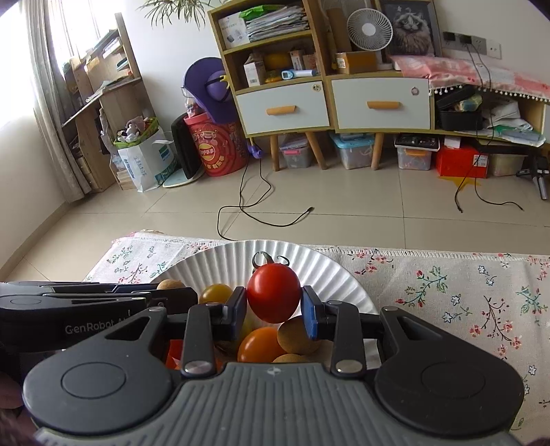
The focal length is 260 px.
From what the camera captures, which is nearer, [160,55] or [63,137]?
[160,55]

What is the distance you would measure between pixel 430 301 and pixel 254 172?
42.27 inches

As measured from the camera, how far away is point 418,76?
24.94 inches

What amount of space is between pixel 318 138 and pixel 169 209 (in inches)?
29.24

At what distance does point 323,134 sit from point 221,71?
52.6cm

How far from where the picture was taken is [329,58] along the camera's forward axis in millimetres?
767

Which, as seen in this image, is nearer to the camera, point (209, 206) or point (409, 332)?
point (409, 332)

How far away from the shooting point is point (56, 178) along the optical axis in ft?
5.100

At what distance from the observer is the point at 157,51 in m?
1.080

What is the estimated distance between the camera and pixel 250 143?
1.160m

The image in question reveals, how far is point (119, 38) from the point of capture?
1.038 meters

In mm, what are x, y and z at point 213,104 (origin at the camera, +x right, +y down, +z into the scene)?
(-260, -567, 1009)

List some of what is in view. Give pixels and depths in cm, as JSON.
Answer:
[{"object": "orange fruit", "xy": [258, 345], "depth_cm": 15.0}, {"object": "red tomato", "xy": [273, 292], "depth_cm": 12.9}, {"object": "brown fruit", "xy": [296, 335], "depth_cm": 13.9}, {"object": "plate", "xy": [309, 264], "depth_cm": 18.6}]

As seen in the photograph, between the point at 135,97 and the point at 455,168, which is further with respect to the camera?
the point at 135,97

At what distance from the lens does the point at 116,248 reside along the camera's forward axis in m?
0.353

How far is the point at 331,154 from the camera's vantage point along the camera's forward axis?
106.2cm

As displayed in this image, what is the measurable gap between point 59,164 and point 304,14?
198.2 cm

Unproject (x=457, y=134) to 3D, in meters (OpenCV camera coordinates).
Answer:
(0.667, -0.358, 0.696)
